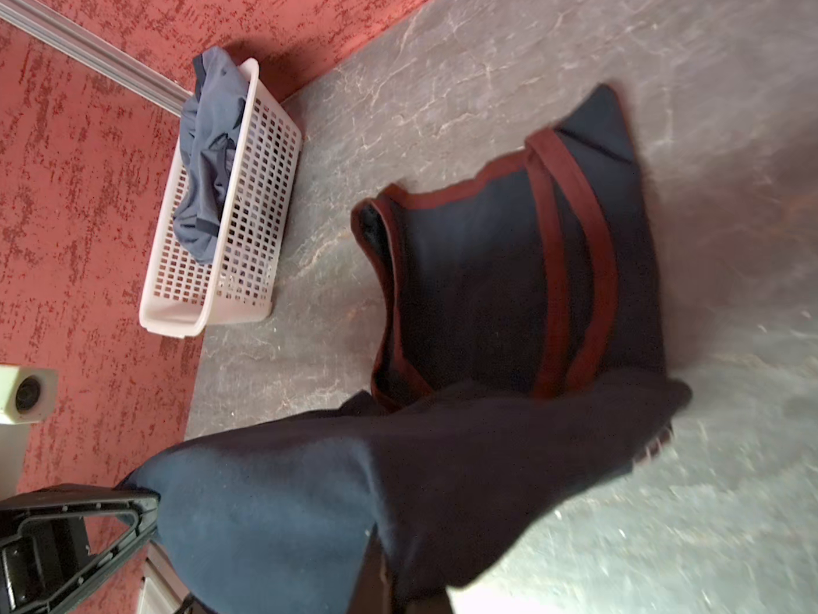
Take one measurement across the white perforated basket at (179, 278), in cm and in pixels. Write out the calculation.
Actual size ≈ 33.4 cm
Edges: (200, 332), (254, 60)
Apparent size = √((254 - 200)² + (332 - 60)²) = 277 px
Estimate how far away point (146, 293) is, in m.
0.610
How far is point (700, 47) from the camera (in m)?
0.264
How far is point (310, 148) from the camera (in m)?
0.593
